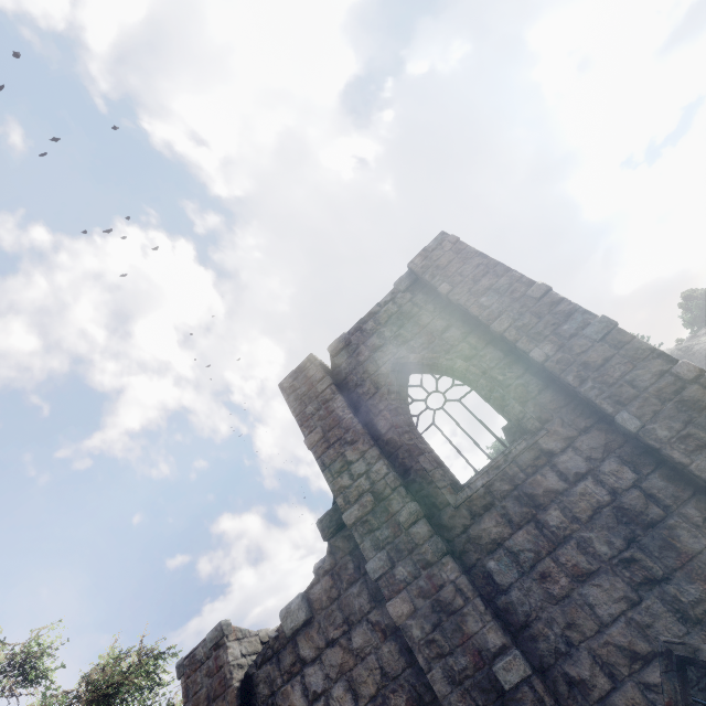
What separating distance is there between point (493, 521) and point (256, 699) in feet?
17.9

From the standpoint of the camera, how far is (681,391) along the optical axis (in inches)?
205

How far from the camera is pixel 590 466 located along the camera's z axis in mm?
5578

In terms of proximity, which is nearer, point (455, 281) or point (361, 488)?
point (361, 488)

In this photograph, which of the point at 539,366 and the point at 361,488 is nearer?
the point at 539,366

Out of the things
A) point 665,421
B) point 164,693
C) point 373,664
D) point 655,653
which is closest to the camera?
point 655,653

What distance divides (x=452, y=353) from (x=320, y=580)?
208 inches

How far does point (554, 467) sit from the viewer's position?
229 inches

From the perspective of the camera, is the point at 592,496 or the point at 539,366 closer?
the point at 592,496

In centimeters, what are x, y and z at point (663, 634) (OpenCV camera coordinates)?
(387, 351, 440)

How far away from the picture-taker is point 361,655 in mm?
5910

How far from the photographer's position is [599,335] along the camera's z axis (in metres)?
6.08

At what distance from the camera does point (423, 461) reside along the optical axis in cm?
693

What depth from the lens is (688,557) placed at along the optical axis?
4.61 meters

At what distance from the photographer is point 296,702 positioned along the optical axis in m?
6.09

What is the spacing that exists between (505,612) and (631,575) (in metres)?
1.79

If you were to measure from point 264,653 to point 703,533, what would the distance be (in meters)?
7.47

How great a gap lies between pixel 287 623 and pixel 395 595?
2.47m

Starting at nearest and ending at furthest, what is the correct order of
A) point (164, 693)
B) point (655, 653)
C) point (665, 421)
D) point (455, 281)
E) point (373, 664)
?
1. point (655, 653)
2. point (665, 421)
3. point (373, 664)
4. point (455, 281)
5. point (164, 693)

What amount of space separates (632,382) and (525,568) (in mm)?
3338

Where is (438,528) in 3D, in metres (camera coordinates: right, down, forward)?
(1.50, 3.10, 6.21)

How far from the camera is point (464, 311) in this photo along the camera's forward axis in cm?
795

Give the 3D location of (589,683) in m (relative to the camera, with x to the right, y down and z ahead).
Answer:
(3.02, 4.22, 4.51)
